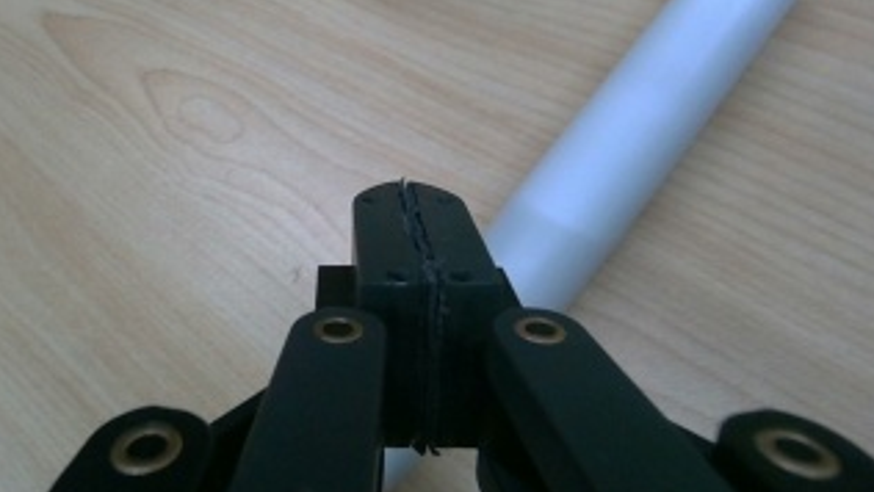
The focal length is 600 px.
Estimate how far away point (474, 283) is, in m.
0.077
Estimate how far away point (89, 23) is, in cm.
21.3
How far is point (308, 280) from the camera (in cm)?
15.3
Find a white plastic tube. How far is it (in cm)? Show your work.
Position in the image: (568, 214)
Edges: (615, 66), (699, 130)
Span in pixels = √((699 - 615)² + (130 - 66)²) = 106 px
True span ≈ 2.4 cm
Depth = focal length × true span / span in pixels = 600 × 2.4 / 106 = 13.6 cm
